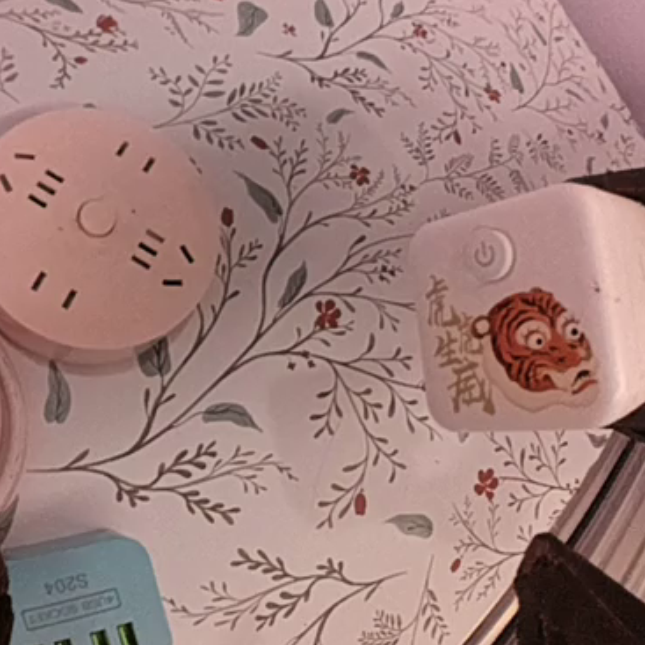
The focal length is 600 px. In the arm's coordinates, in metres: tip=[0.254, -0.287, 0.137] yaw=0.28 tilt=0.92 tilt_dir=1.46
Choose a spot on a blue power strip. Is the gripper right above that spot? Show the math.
Blue power strip: pixel (92, 621)
Where the gripper would land: (114, 539)
Offset right in the picture ~ -0.007 m
Offset up in the picture ~ -0.028 m
Picture right, in the arm's axes = (cos(yaw), sin(yaw)) = (cos(0.28), sin(0.28)) = (0.961, 0.276)
Picture up, in the arm's axes = (-sin(yaw), cos(yaw)) = (-0.276, 0.961)
Move = offset right * picture right + offset up * picture up = -0.007 * (0.961, 0.276) + (-0.028) * (-0.276, 0.961) = (0.001, -0.029) m
New position = tip + move = (0.254, -0.287) + (0.001, -0.029) = (0.255, -0.316) m
Length of the move = sqrt(0.001**2 + (-0.029)**2) = 0.029 m
Lined up (within 0.02 m)? 0.029 >= 0.02, so no
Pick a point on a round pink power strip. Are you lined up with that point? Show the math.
Round pink power strip: pixel (92, 218)
Where the gripper would land: (114, 539)
Offset right in the picture ~ -0.017 m
Offset up in the picture ~ 0.114 m
Picture right, in the arm's axes = (cos(yaw), sin(yaw)) = (cos(0.28), sin(0.28)) = (0.961, 0.276)
Picture up, in the arm's axes = (-sin(yaw), cos(yaw)) = (-0.276, 0.961)
Move = offset right * picture right + offset up * picture up = -0.017 * (0.961, 0.276) + 0.114 * (-0.276, 0.961) = (-0.048, 0.105) m
New position = tip + move = (0.254, -0.287) + (-0.048, 0.105) = (0.206, -0.182) m
Length of the move = sqrt((-0.048)**2 + 0.105**2) = 0.115 m
Lined up (within 0.02 m)? 0.115 >= 0.02, so no
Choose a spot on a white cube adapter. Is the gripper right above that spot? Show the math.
White cube adapter: pixel (543, 297)
Where the gripper would land: (114, 539)
Offset right in the picture ~ 0.063 m
Offset up in the picture ~ 0.056 m
Picture right, in the arm's axes = (cos(yaw), sin(yaw)) = (cos(0.28), sin(0.28)) = (0.961, 0.276)
Picture up, in the arm's axes = (-sin(yaw), cos(yaw)) = (-0.276, 0.961)
Move = offset right * picture right + offset up * picture up = 0.063 * (0.961, 0.276) + 0.056 * (-0.276, 0.961) = (0.045, 0.071) m
New position = tip + move = (0.254, -0.287) + (0.045, 0.071) = (0.299, -0.216) m
Length of the move = sqrt(0.045**2 + 0.071**2) = 0.084 m
Lined up (within 0.02 m)? 0.084 >= 0.02, so no
